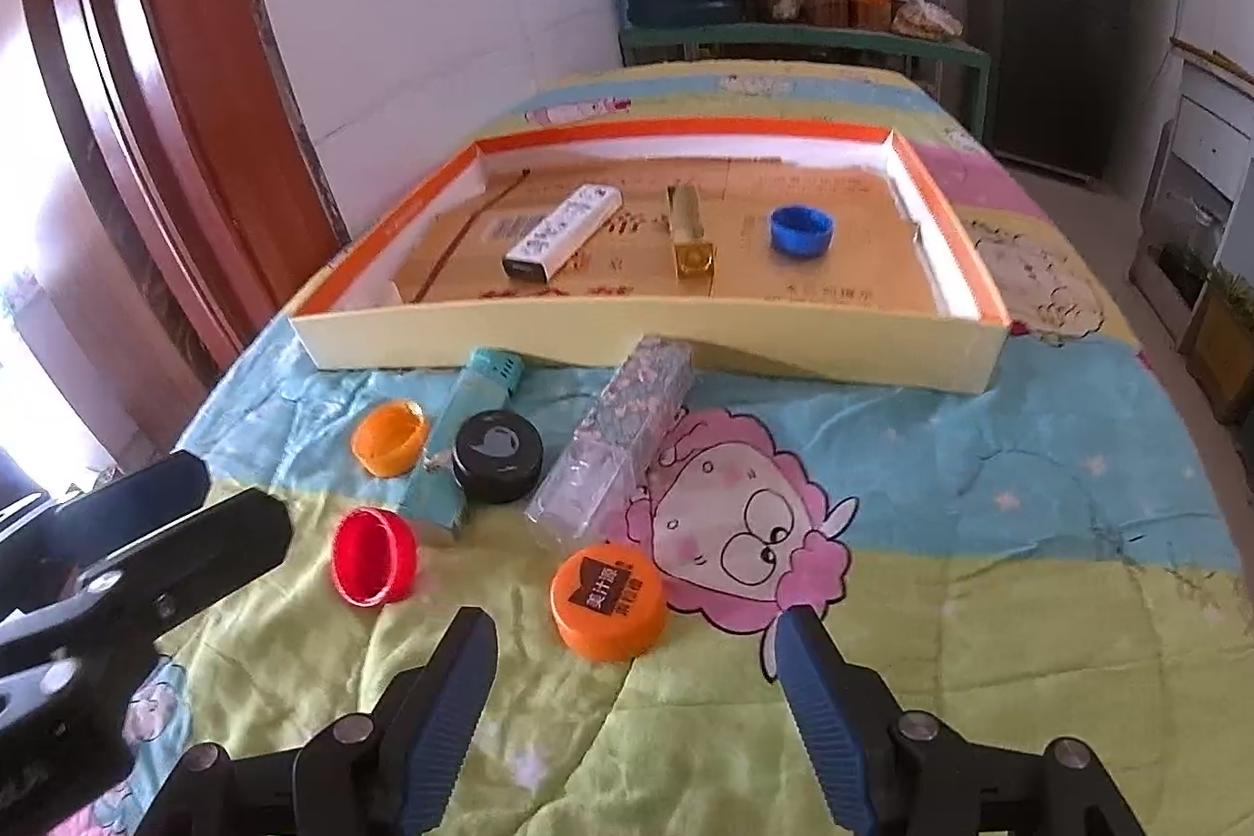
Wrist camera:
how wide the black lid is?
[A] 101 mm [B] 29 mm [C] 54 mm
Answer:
B
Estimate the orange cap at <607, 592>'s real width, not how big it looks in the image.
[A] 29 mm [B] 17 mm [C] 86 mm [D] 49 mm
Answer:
A
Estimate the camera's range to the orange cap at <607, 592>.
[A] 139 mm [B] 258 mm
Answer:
A
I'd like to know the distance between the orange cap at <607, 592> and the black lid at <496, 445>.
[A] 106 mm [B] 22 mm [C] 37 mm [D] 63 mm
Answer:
D
